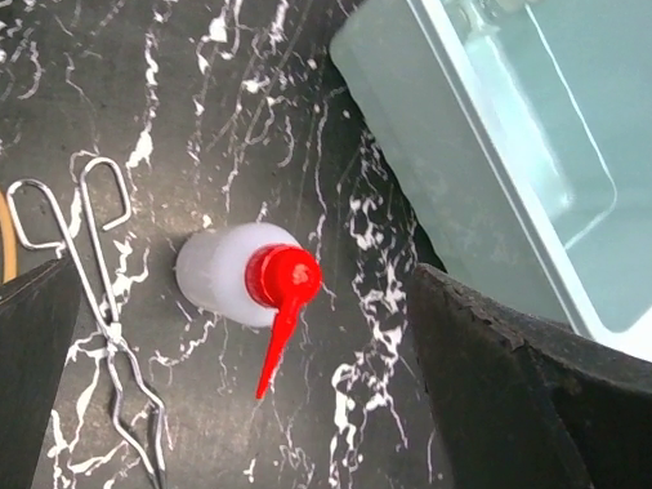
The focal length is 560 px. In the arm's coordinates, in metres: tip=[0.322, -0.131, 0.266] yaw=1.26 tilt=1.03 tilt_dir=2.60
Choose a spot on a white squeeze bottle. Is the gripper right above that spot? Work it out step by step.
White squeeze bottle: at (248, 272)
Going straight down, the gripper lands at: (114, 270)
Gap right in the picture ≈ 0.053 m
Gap up in the picture ≈ -0.001 m
Picture right, in the arm's axes = (cos(yaw), sin(yaw)) = (cos(1.26), sin(1.26)) = (0.306, 0.952)
Picture up, in the arm's axes = (-sin(yaw), cos(yaw)) = (-0.952, 0.306)
Move = gap right * picture right + gap up * picture up = 0.053 * (0.306, 0.952) + (-0.001) * (-0.952, 0.306) = (0.017, 0.050) m
Target = tip + move = (0.322, -0.131) + (0.017, 0.050) = (0.339, -0.081) m
Length of the move = sqrt(0.017^2 + 0.050^2) = 0.053 m
Lined up (within 0.02 m)? 0.053 >= 0.02, so no
